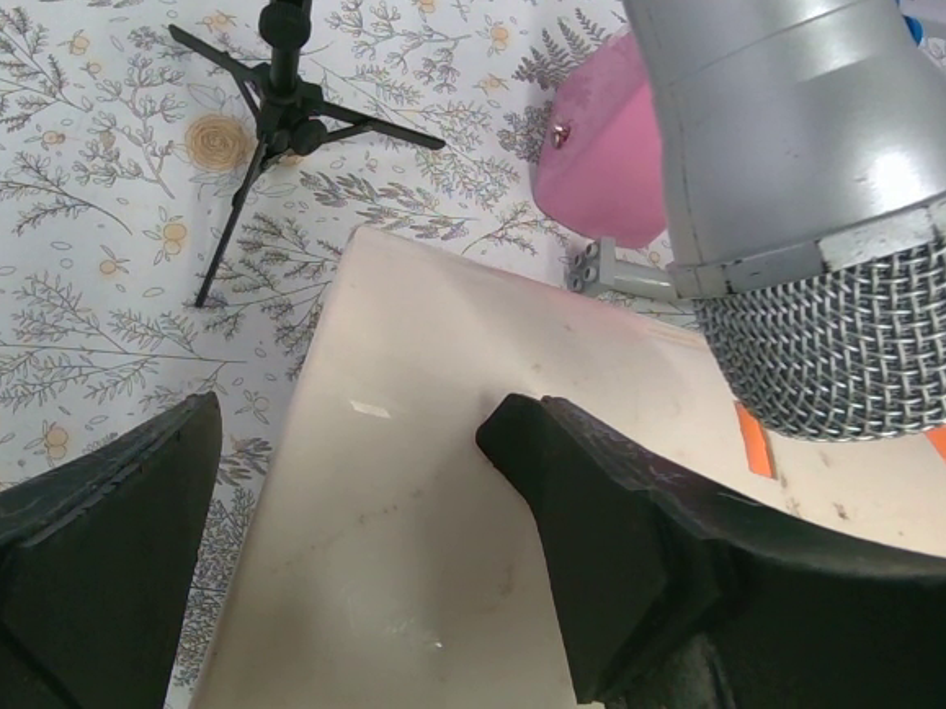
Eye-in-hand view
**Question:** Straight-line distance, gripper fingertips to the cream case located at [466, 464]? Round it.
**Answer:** Around 1 inch.

